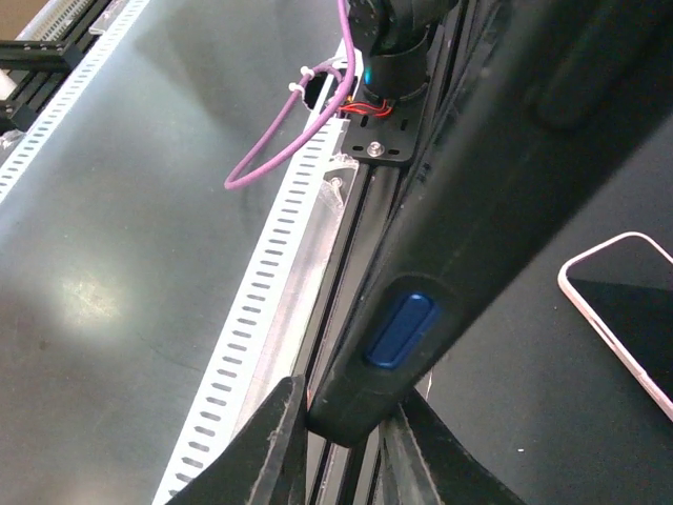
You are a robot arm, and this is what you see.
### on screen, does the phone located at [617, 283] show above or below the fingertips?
Above

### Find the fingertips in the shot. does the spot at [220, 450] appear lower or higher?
Lower

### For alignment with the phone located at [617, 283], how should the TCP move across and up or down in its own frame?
Right: 20.0 cm and down: 7.6 cm

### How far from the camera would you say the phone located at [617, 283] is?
29.4 cm

